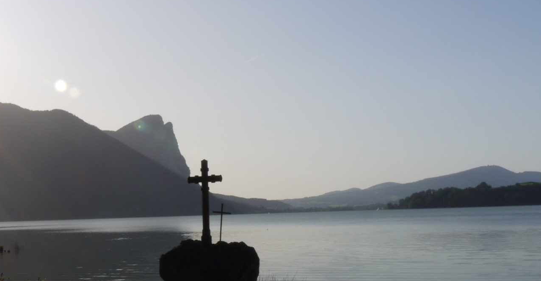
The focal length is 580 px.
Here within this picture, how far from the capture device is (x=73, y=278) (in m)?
28.0

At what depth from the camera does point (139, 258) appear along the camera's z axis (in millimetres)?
38732

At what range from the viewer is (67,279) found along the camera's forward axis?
90.6ft

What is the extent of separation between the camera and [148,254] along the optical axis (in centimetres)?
4183

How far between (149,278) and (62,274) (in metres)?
6.02

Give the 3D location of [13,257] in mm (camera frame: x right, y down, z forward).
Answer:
(-18636, 8554, 43994)

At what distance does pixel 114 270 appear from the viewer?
103ft

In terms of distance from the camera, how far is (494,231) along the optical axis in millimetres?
55500

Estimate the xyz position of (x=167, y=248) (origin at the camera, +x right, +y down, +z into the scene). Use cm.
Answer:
(-824, 873, 4767)

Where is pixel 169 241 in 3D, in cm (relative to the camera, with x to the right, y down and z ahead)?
(-973, 991, 5751)

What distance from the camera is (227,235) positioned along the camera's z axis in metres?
76.5

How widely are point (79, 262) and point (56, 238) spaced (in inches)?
1487

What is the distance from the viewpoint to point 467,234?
174 ft

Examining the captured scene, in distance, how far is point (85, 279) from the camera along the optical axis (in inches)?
1088

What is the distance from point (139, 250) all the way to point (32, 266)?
40.7 feet
